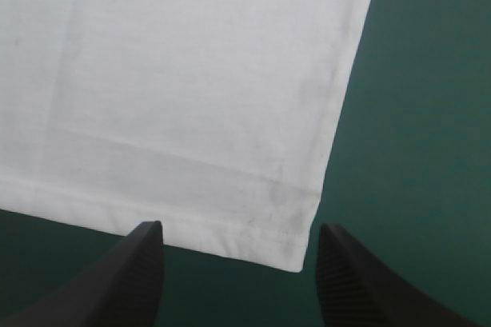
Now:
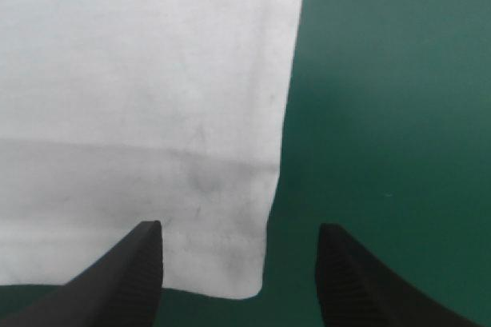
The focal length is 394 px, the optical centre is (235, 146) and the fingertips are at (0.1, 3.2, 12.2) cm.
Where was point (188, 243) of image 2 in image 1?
[262, 234]
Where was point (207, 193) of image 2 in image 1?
[278, 205]
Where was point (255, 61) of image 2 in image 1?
[314, 135]
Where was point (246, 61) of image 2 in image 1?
[310, 135]
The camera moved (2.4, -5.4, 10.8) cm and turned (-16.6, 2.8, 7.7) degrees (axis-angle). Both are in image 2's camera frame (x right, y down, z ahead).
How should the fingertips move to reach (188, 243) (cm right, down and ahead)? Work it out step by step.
Match in image 1: (262, 234)
Lens distortion: small
With the camera's turn undone = (262, 234) rotated by (16.6, -2.8, -7.7) degrees = (246, 116)
Parallax in y = 116 - 243 = -127 px
Pixels from centre = 116 - 146 = -30 px
Depth = (focal length × move down - pixels from centre × move ahead) / parallax = (394 × (-5.4) - (-30) × 10.8) / (-127) = (-2127.6 - (-324)) / (-127) = -1803.6 / (-127) = 14.2 cm
Right of the camera = (x - centre x) × depth / focal length = (188 - 235) × 14.2 / 394 = -1.7 cm
Down from the camera = (y - centre y) × depth / focal length = (243 - 146) × 14.2 / 394 = 3.5 cm
From the fingertips = (right, down, depth) - fingertips = (-1.7, 3.5, 14.2) - (0.1, 3.2, 12.2) = (-1.8, 0.3, 2.0) cm
Between the fingers? no
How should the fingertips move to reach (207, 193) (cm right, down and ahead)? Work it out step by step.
Match in image 1: (278, 205)
Lens distortion: small
With the camera's turn undone = (278, 205) rotated by (16.6, -2.8, -7.7) degrees = (258, 85)
Parallax in y = 85 - 193 = -108 px
Pixels from centre = 85 - 146 = -61 px
Depth = (focal length × move down - pixels from centre × move ahead) / parallax = (394 × (-5.4) - (-61) × 10.8) / (-108) = (-2127.6 - (-658.8)) / (-108) = -1468.8 / (-108) = 13.6 cm
Right of the camera = (x - centre x) × depth / focal length = (207 - 235) × 13.6 / 394 = -1.0 cm
Down from the camera = (y - centre y) × depth / focal length = (193 - 146) × 13.6 / 394 = 1.6 cm
From the fingertips = (right, down, depth) - fingertips = (-1.0, 1.6, 13.6) - (0.1, 3.2, 12.2) = (-1.1, -1.6, 1.4) cm
Between the fingers? no
